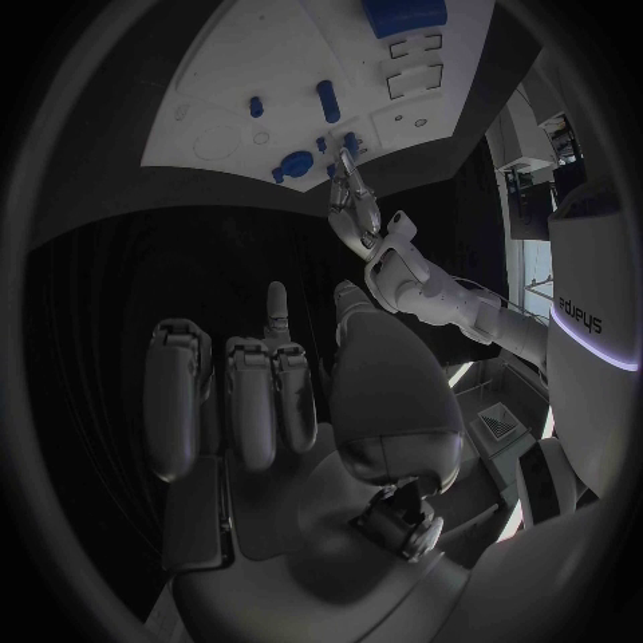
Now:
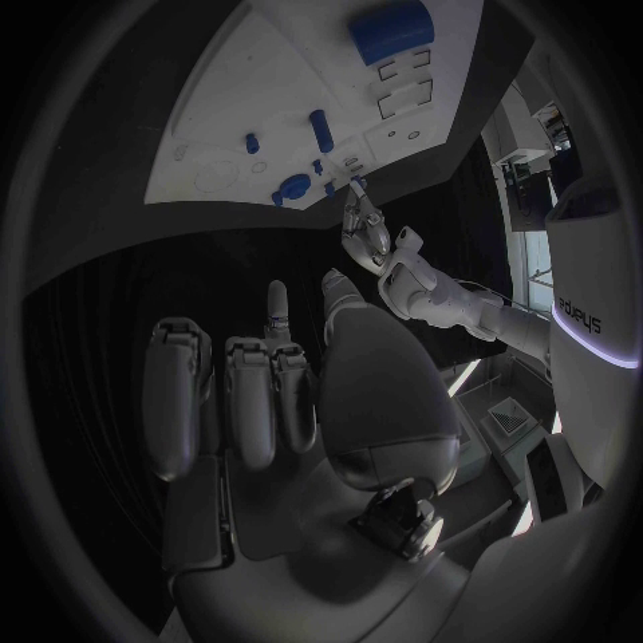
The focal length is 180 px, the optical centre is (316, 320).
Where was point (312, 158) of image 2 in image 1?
[316, 135]
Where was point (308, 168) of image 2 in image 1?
[312, 145]
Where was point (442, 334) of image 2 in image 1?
[434, 332]
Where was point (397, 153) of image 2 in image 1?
[402, 141]
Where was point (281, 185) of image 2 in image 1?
[283, 161]
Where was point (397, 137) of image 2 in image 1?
[403, 122]
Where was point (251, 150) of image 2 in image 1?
[254, 114]
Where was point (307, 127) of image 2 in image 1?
[314, 97]
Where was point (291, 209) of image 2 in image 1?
[291, 190]
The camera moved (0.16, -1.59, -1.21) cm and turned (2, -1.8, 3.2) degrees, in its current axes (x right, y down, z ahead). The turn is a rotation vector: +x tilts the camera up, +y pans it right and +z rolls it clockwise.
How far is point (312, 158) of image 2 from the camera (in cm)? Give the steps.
In image 1: (316, 135)
Lens distortion: too large to triangulate
Depth by eye ≈ 24.9 cm
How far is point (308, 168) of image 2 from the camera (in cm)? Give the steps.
In image 1: (312, 145)
Lens distortion: too large to triangulate
Depth by eye ≈ 27.5 cm
